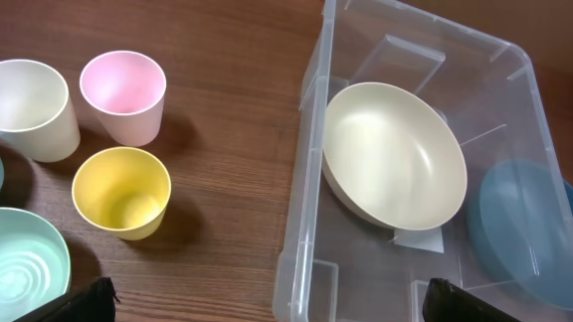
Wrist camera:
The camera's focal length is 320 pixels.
<question>How far does the hand need to go straight ahead to be even with the container at <357, 267>?
A. 22.5 cm B. 32.4 cm</question>
<answer>A</answer>
<question>Teleop check — nudging the hand 30 cm forward, would it still be short of the blue bowl at <523, 244>?
A. Yes B. No</question>
<answer>B</answer>
<question>Left/right offset of the container at <357, 267> with respect to the end effector?
A. 10.2 cm right B. 10.2 cm left</question>
<answer>A</answer>
<question>How far must I translate sideways so my jaws align with the blue bowl at <523, 244>?
A. 26.8 cm left B. 26.8 cm right</question>
<answer>B</answer>
